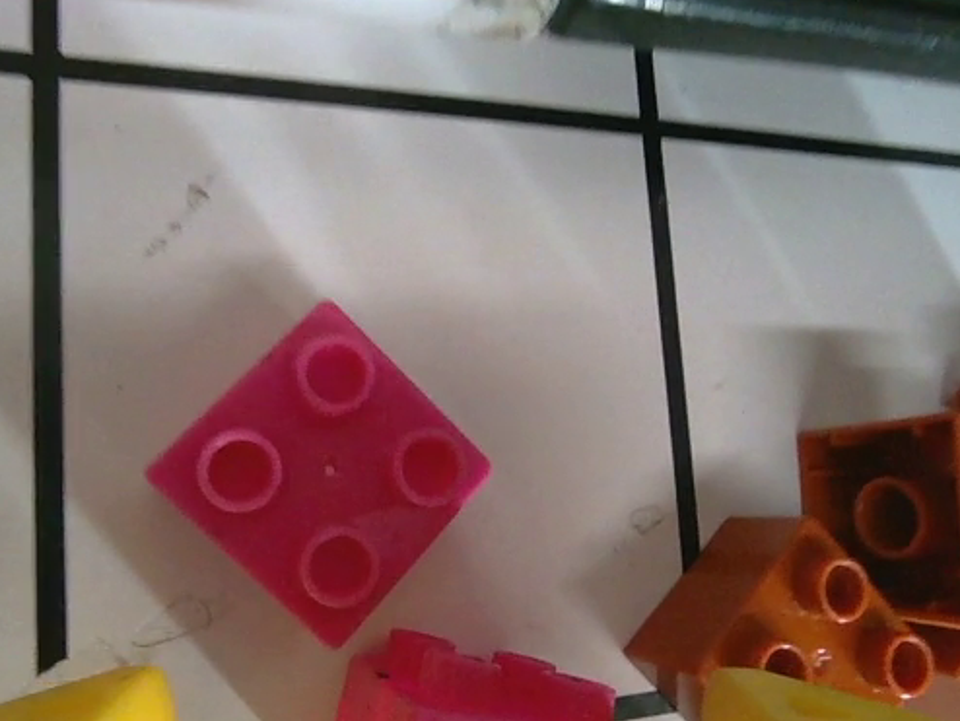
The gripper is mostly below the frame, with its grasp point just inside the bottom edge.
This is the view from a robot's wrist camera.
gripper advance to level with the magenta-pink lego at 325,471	1.2 centimeters
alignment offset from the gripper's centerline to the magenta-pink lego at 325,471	left 1.3 centimeters and up 2.6 centimeters
